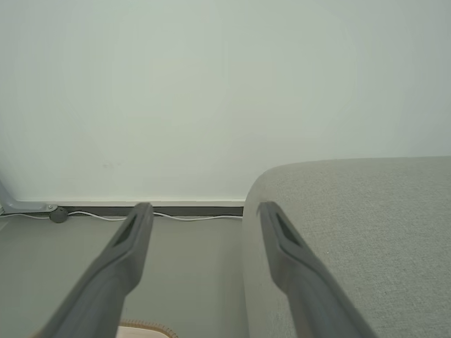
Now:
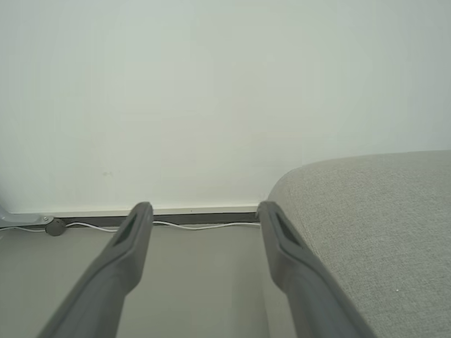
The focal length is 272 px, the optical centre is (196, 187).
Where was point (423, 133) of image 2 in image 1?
[387, 141]
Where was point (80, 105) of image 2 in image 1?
[88, 104]
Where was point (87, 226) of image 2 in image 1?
[88, 215]
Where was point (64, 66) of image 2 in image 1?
[76, 69]
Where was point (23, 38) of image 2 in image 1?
[40, 43]
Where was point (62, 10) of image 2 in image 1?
[77, 21]
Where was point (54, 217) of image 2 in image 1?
[58, 206]
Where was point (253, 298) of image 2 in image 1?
[236, 278]
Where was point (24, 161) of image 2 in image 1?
[33, 153]
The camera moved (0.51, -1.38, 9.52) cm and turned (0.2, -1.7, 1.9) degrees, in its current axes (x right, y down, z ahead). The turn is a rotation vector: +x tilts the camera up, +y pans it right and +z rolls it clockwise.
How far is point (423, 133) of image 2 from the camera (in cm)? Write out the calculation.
Match in image 1: (387, 141)
Lens distortion: too large to triangulate
Depth by eye ≈ 64.7 cm
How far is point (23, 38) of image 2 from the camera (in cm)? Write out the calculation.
Match in image 1: (40, 43)
Lens distortion: too large to triangulate
Depth by eye ≈ 63.7 cm
